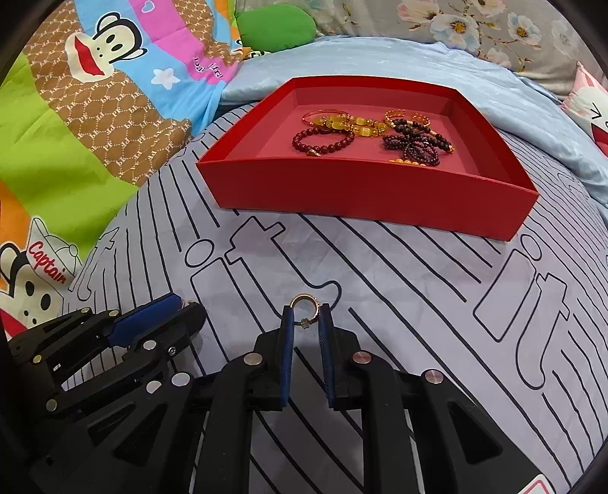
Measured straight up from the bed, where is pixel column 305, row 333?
It's 0.0 inches up.
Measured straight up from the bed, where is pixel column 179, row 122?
It's 0.9 inches up.
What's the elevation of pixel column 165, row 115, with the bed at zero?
It's 1.6 inches up.
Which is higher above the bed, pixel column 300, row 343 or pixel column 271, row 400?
Pixel column 271, row 400 is higher.
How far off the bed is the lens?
The camera is at 4.9 inches.
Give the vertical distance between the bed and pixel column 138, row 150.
It's 0.9 inches up.
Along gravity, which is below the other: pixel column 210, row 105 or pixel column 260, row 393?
Pixel column 210, row 105 is lower.
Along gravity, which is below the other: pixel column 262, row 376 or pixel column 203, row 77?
It's pixel column 262, row 376.
